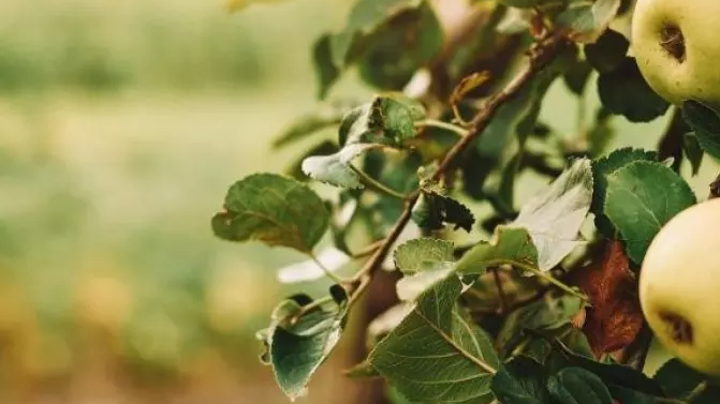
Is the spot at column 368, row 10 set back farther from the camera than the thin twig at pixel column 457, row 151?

Yep

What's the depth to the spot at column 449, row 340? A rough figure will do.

68 centimetres

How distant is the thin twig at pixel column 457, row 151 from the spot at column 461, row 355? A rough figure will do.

10 centimetres

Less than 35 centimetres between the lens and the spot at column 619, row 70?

Nope

